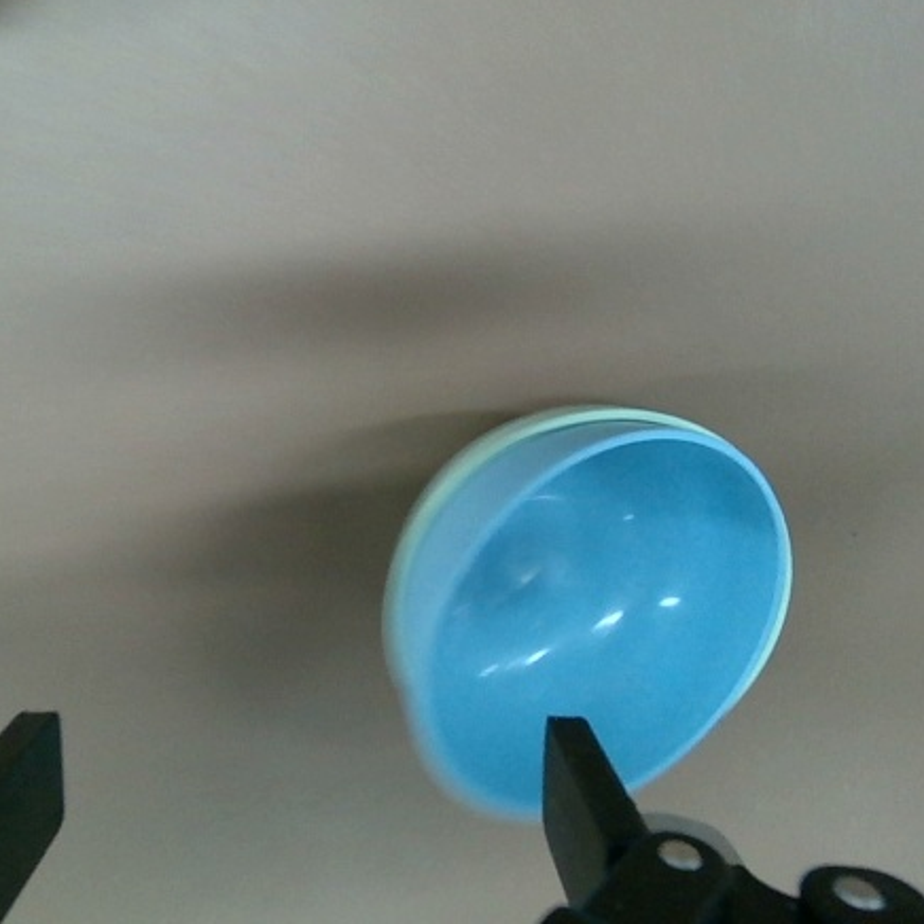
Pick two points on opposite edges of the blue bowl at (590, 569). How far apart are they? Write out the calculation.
Physical size ≈ 13.2 cm
Edge pixels: (535, 416), (642, 782)
Size in the image = √((642 − 535)² + (782 − 416)²) = 381 px
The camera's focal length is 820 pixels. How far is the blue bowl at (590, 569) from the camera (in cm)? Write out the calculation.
Distance = focal length × physical size / size in the image = 820 × 13.2 / 381 = 28.4 cm
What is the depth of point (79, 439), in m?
0.30
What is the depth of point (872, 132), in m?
0.29
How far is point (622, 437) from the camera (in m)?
0.25
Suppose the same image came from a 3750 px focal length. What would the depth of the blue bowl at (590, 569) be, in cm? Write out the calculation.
Distance = focal length × physical size / size in the image = 3750 × 13.2 / 381 = 129.9 cm
